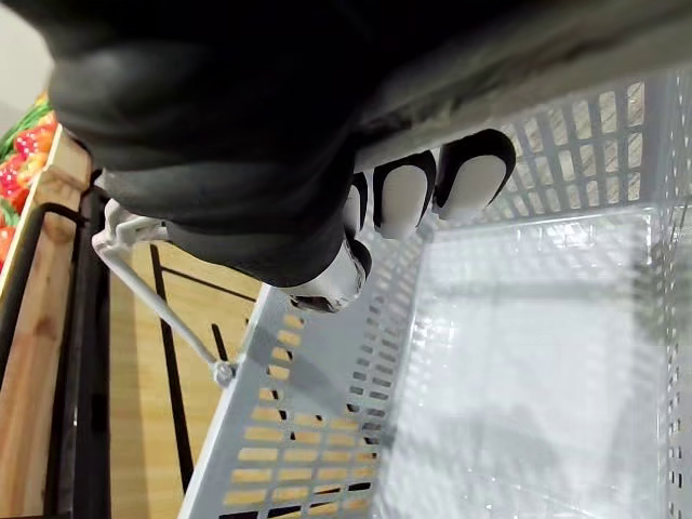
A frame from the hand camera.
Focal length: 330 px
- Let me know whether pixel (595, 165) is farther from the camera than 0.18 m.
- yep
